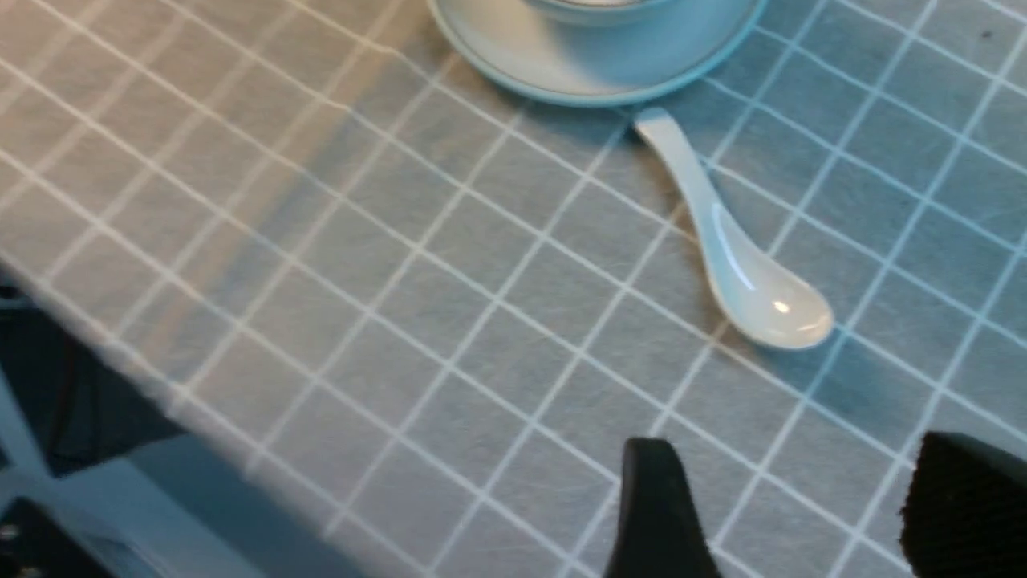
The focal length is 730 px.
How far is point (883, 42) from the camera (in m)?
0.380
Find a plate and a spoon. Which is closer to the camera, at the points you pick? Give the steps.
Plate: pixel (568, 65), depth ≈ 37.3 cm
Spoon: pixel (775, 307), depth ≈ 33.0 cm
Depths: 33.0 < 37.3
Answer: spoon
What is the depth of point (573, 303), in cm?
35.0
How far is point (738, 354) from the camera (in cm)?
34.1
